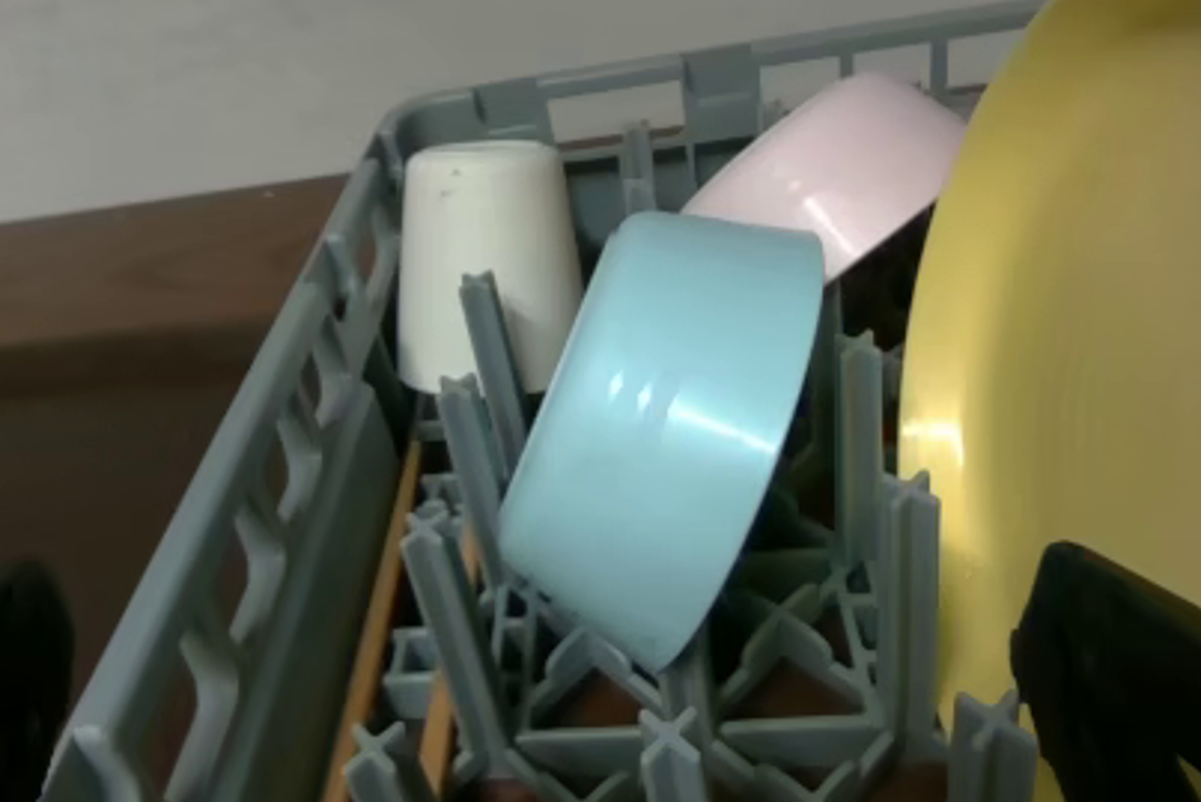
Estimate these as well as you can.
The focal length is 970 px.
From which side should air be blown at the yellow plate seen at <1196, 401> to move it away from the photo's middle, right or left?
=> left
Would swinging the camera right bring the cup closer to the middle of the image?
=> yes
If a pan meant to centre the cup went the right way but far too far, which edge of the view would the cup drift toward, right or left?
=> left
